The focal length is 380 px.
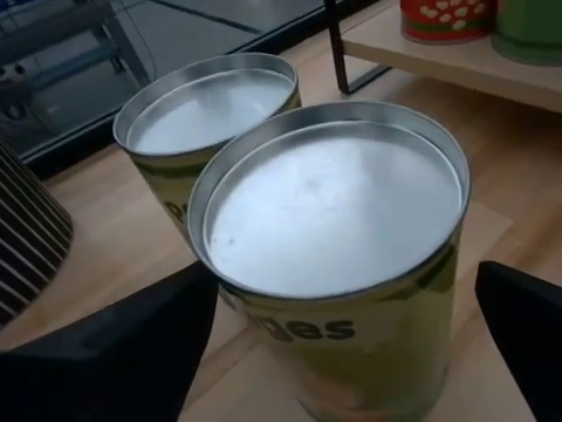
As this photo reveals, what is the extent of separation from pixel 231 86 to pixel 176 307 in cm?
9.1

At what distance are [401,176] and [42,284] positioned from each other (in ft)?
0.723

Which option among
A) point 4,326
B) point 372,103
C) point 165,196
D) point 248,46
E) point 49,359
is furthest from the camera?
point 248,46

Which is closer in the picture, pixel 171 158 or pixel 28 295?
pixel 171 158

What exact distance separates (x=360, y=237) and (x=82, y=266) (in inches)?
7.81

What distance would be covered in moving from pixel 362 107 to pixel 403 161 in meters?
0.022

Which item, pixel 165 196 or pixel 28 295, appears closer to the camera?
pixel 165 196

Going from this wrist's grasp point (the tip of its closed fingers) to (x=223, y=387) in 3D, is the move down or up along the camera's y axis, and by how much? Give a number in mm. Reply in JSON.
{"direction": "down", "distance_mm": 54}

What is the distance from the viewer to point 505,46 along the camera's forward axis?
0.641 ft

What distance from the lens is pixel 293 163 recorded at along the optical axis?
0.322 feet

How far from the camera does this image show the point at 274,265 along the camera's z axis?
7.7 centimetres

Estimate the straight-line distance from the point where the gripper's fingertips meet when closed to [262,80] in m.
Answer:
0.081

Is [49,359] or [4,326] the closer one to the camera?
[49,359]

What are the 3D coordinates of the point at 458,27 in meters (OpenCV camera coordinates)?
(0.106, -0.110, 0.217)

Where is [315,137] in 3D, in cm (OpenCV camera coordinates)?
(1.0, -2.0, 10.3)

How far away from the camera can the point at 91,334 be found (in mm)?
65

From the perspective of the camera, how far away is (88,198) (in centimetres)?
26.9

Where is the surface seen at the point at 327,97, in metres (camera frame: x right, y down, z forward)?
(0.038, -0.091, 0.304)

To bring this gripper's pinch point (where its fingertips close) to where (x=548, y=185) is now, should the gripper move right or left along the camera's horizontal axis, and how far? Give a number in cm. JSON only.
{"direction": "right", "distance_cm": 12.6}

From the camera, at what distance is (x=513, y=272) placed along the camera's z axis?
91mm

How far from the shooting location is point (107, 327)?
0.067 metres

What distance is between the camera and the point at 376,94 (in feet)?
0.963

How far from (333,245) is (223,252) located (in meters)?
0.024

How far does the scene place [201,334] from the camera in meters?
0.097

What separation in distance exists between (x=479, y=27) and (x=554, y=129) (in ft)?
0.263

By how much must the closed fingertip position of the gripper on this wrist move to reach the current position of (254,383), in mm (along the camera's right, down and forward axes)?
(-32, 52, 51)

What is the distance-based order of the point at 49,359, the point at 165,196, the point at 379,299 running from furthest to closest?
the point at 165,196
the point at 379,299
the point at 49,359
